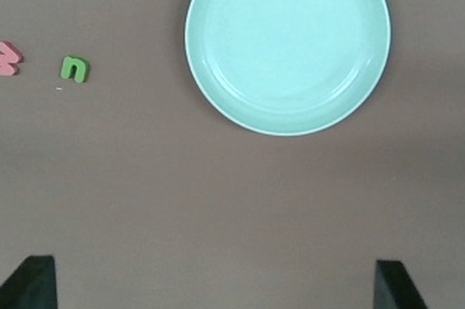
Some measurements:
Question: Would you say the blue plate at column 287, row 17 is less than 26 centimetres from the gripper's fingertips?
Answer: No.

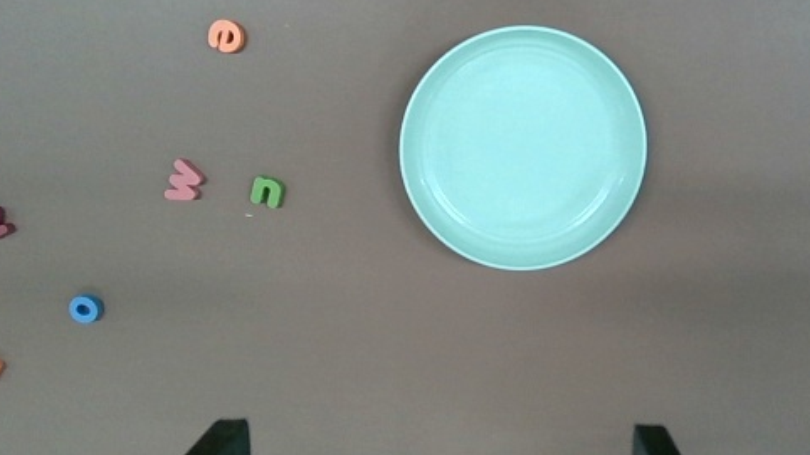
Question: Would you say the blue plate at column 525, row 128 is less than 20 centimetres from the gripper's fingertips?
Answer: No.

